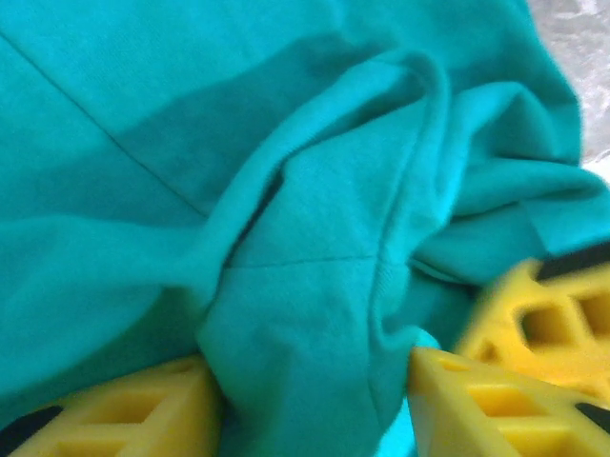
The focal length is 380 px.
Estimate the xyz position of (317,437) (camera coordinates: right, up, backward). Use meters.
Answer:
(0.002, -0.044, -0.078)

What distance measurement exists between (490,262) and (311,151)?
0.072 metres

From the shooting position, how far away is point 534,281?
8.9cm

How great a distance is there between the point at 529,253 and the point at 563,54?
17.3 centimetres

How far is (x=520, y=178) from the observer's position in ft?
0.413

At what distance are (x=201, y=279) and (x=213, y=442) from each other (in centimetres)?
3.9

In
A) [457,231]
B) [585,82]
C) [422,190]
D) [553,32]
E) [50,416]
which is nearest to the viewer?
[50,416]

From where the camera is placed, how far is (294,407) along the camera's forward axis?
0.076m

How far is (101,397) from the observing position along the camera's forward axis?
0.068 m

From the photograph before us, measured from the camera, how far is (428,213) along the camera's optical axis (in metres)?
0.091

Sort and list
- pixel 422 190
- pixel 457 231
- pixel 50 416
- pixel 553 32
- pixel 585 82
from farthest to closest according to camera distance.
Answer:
pixel 585 82 > pixel 553 32 > pixel 457 231 > pixel 422 190 > pixel 50 416

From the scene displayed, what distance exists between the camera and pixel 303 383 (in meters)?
0.076

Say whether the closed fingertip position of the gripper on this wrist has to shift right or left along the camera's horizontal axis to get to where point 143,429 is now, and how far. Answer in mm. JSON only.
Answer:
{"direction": "left", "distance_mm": 27}

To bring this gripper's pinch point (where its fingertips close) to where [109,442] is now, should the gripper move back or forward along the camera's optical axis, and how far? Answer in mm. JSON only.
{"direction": "back", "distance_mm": 35}

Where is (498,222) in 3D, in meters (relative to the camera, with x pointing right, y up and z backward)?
(0.064, 0.002, -0.127)

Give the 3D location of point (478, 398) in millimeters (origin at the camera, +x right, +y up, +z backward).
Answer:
(32, -32, -70)

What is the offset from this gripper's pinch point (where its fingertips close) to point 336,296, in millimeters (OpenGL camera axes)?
(4, 21, 15)

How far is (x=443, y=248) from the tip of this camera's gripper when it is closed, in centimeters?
5.7

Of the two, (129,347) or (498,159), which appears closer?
(129,347)

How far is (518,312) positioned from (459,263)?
2.8cm

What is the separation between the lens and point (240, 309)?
0.077 metres

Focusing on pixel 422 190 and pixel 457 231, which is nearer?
pixel 422 190

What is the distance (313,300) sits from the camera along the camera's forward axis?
0.078m

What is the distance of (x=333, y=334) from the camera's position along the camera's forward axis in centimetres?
7.7

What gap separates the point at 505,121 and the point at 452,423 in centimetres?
10.2

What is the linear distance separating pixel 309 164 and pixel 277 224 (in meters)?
0.015

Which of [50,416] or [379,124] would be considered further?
[379,124]
